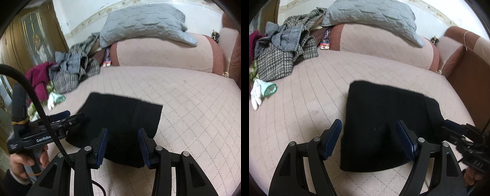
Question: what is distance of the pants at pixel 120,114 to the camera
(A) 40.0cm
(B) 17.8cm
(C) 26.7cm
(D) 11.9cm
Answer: B

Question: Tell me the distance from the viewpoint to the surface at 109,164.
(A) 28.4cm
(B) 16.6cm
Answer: B

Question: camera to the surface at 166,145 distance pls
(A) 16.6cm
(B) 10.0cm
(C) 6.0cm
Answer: A

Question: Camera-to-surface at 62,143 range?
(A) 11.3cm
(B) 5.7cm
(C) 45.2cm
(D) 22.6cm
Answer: D

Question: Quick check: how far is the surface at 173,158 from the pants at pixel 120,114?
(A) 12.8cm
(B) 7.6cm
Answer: A

